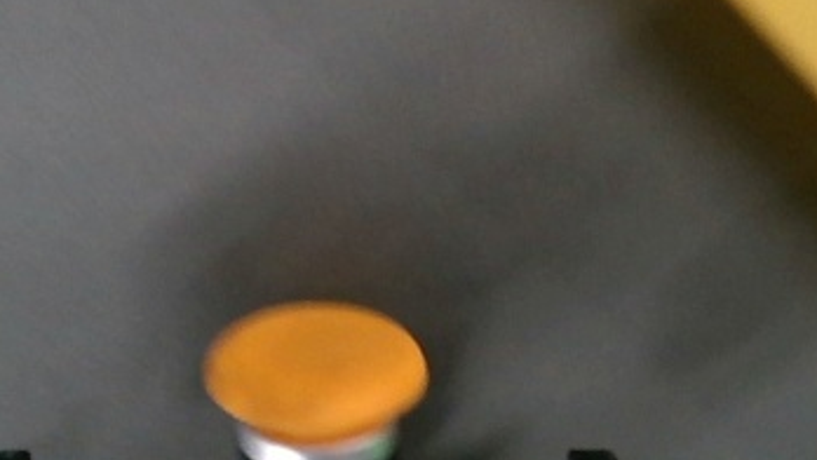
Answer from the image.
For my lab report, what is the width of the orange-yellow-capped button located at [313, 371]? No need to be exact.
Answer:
4 cm
